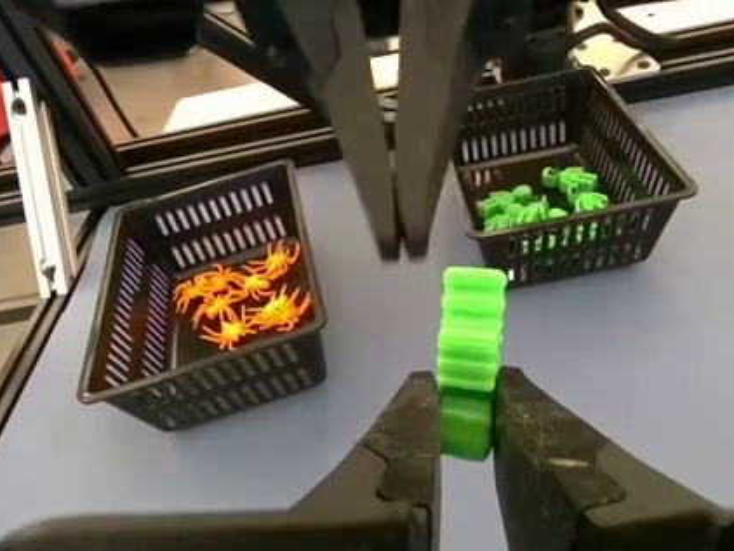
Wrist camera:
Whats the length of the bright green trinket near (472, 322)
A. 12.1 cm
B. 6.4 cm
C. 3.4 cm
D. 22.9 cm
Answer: C
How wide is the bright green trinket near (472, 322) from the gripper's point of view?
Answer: 1.1 cm
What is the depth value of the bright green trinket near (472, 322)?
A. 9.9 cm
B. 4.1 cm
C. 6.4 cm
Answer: A
